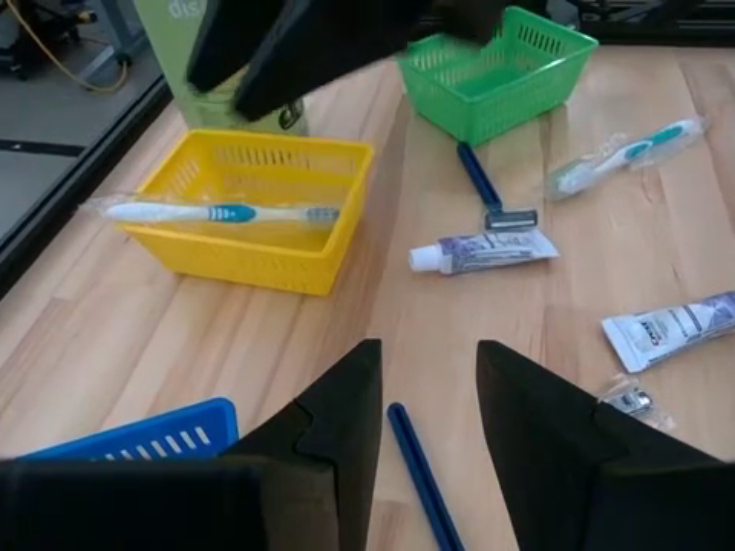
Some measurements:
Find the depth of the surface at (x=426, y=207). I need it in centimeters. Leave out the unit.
39.2

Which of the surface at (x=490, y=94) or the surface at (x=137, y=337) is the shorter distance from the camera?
surface at (x=137, y=337)

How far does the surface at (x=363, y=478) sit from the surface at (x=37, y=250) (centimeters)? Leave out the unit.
41.2

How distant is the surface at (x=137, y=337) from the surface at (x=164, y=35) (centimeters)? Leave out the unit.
22.0

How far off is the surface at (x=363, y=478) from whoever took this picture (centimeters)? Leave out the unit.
8.1

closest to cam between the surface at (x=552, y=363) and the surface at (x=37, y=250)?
surface at (x=552, y=363)

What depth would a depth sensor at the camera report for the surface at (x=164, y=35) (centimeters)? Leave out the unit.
36.9

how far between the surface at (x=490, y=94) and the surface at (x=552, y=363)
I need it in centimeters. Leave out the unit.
23.4

